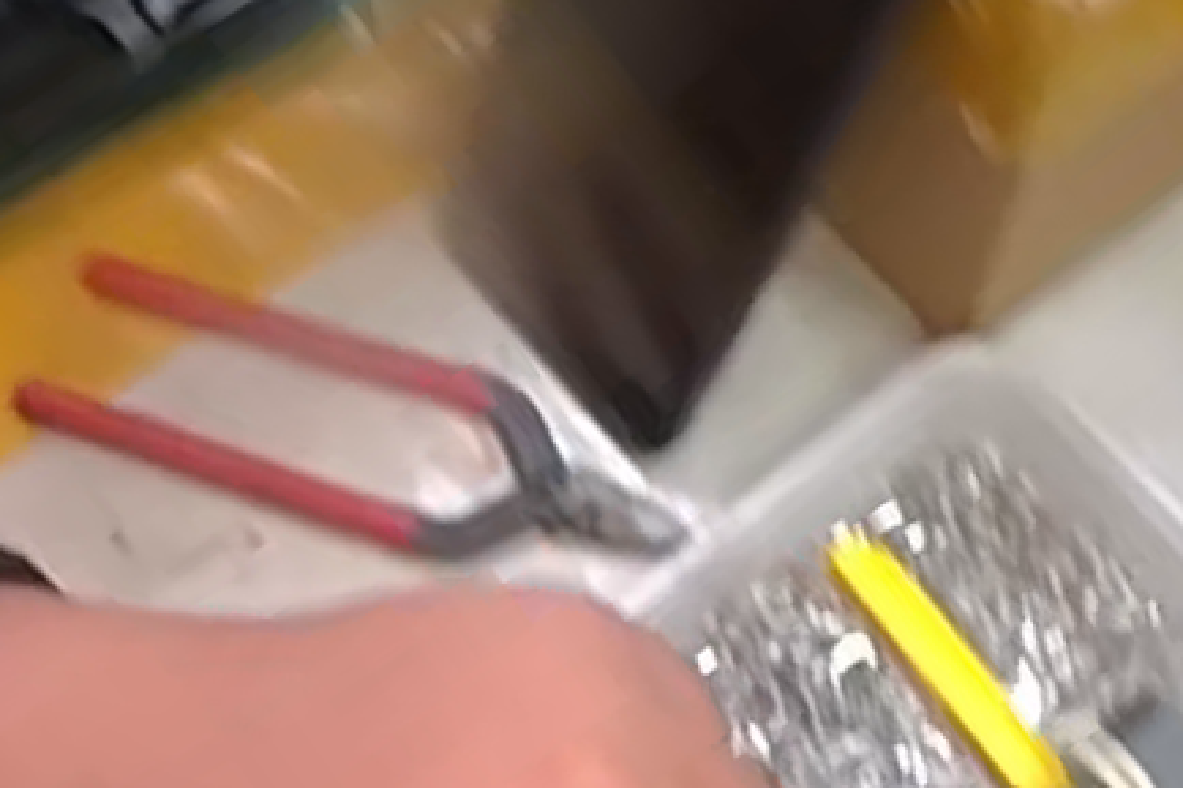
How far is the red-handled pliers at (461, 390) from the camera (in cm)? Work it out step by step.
Opposite edges: (16, 394), (692, 530)
Actual span across the line of sight ≈ 15.3 cm
Apparent span = √((692 - 16)² + (530 - 394)²) = 690 px
Focal length ≈ 1950 px
Depth = focal length × actual span / apparent span = 1950 × 15.3 / 690 = 43.2 cm
